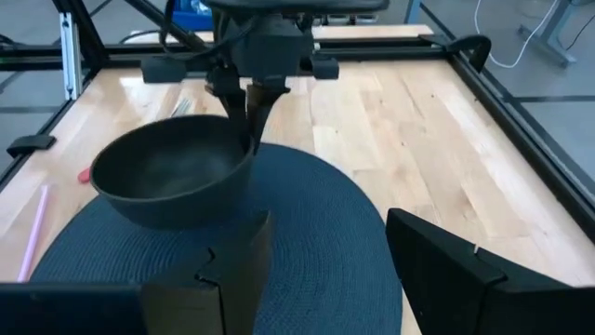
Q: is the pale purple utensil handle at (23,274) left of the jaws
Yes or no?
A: Yes
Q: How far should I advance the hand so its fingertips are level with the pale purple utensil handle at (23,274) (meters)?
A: Something like 0.157m.
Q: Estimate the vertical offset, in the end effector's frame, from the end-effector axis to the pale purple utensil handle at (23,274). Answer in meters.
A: The gripper should go 0.157m down.
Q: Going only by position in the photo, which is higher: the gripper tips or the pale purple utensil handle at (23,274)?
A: In the photo, the gripper tips appear higher than the pale purple utensil handle at (23,274).
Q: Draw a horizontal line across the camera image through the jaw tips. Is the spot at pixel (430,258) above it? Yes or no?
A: No.
